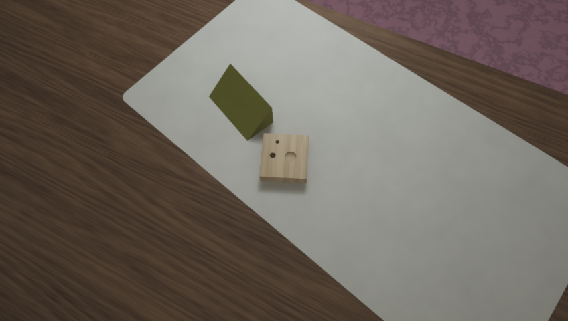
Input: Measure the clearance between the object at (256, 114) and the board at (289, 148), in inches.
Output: 0.5 inches
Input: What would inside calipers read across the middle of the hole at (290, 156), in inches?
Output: 0.6 inches
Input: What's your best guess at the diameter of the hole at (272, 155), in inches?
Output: 0.3 inches
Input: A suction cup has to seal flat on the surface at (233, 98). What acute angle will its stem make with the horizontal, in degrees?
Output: 49 deg
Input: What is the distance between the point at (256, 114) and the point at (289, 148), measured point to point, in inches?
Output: 2.8 inches
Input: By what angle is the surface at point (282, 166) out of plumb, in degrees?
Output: 90 deg
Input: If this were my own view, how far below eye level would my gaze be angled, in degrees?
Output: 66 deg
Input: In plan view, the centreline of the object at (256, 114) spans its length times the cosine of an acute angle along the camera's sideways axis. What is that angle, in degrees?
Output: 51 deg
